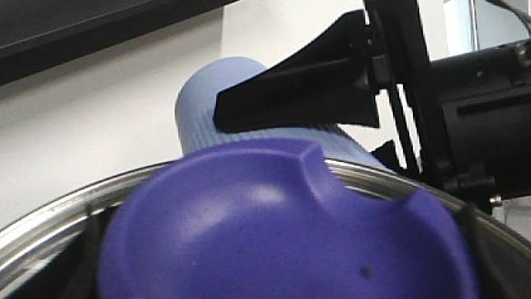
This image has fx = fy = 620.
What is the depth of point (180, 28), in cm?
52.4
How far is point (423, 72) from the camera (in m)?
0.22
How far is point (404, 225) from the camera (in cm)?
9.5
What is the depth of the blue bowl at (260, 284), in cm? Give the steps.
Real size ≈ 5.3 cm
Edges: (98, 271), (473, 271)
Apparent size = 473 − 98 = 375 px
Depth = focal length × real size / apparent size = 620 × 5.3 / 375 = 8.8 cm
